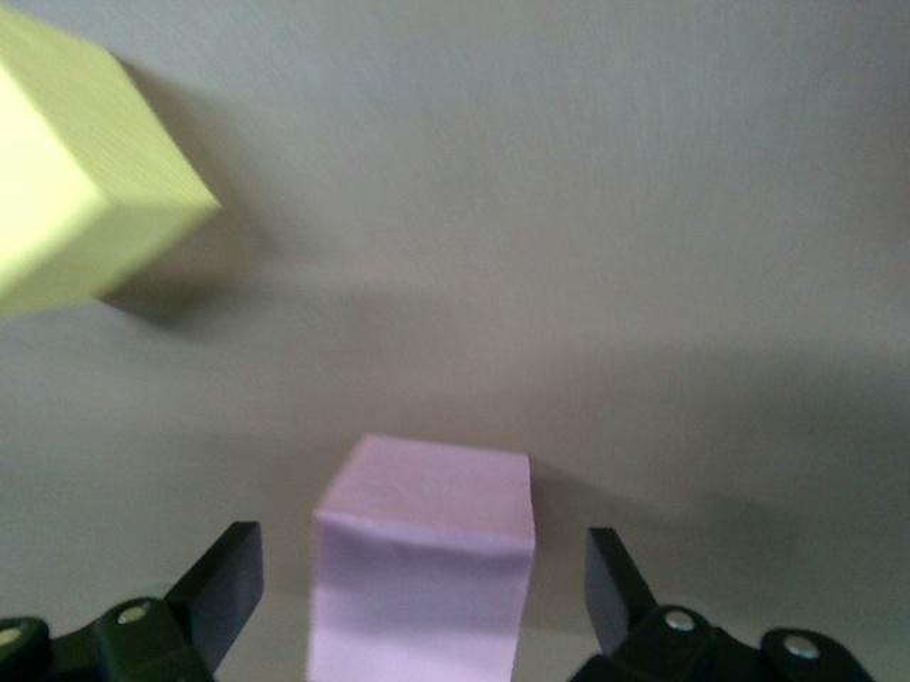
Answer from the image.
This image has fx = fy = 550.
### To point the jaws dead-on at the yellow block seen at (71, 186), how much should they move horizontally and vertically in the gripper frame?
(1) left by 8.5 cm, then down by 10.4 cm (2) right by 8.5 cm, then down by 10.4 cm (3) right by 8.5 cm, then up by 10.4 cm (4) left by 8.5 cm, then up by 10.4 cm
(4) left by 8.5 cm, then up by 10.4 cm

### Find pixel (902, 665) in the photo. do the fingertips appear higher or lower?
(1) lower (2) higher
(2) higher

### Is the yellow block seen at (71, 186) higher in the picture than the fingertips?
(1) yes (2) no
(1) yes

